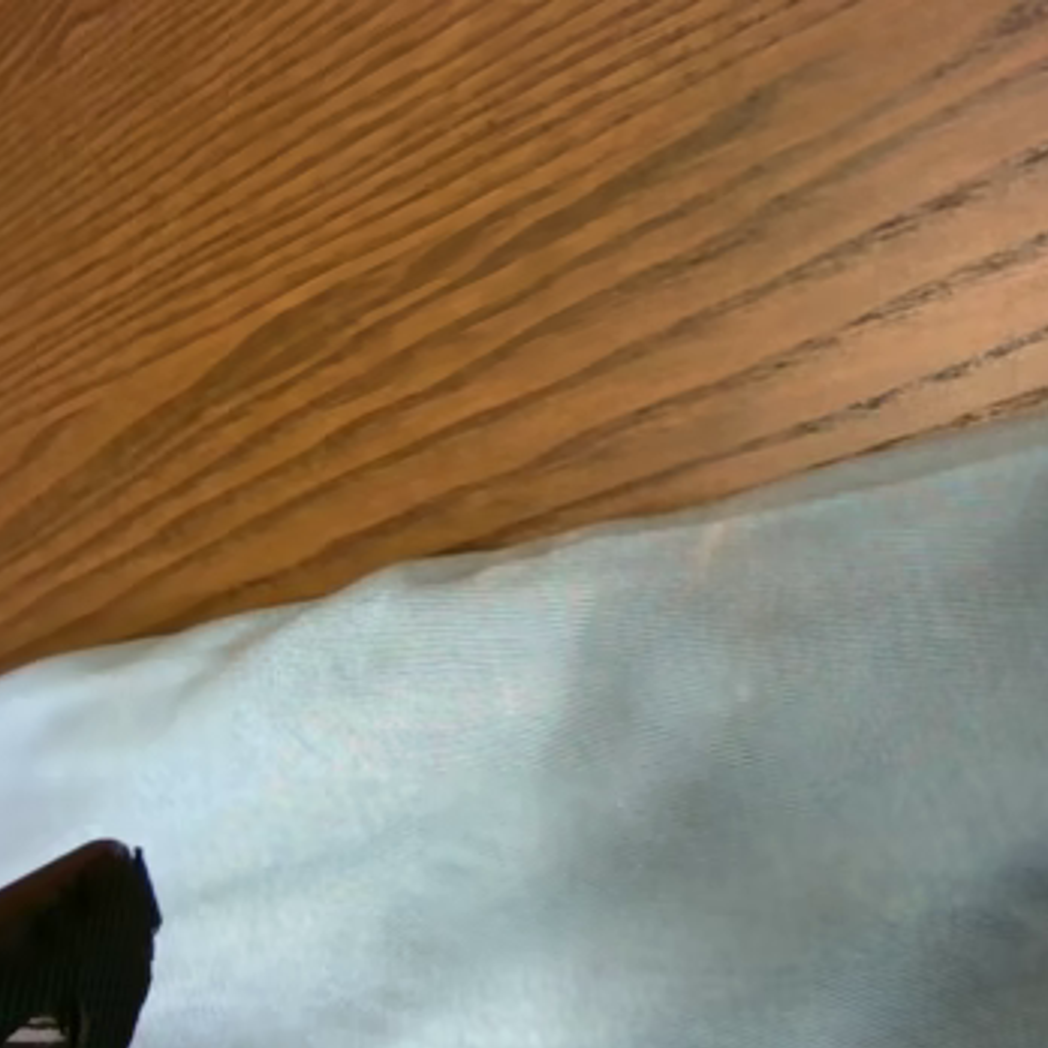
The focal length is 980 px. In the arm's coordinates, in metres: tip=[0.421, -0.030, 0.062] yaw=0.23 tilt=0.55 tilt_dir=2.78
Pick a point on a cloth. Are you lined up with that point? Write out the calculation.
Cloth: pixel (624, 802)
Going straight down, the gripper lands at: (796, 714)
Gap right in the picture ~ -0.029 m
Gap up in the picture ~ -0.020 m
Picture right, in the arm's axes = (cos(yaw), sin(yaw)) = (cos(0.23), sin(0.23)) = (0.974, 0.228)
Picture up, in the arm's axes = (-sin(yaw), cos(yaw)) = (-0.228, 0.974)
Move = gap right * picture right + gap up * picture up = -0.029 * (0.974, 0.228) + (-0.020) * (-0.228, 0.974) = (-0.024, -0.026) m
New position = tip + move = (0.421, -0.030) + (-0.024, -0.026) = (0.397, -0.056) m
Length of the move = sqrt((-0.024)**2 + (-0.026)**2) = 0.035 m
Lined up (within 0.02 m)? 0.035 >= 0.02, so no
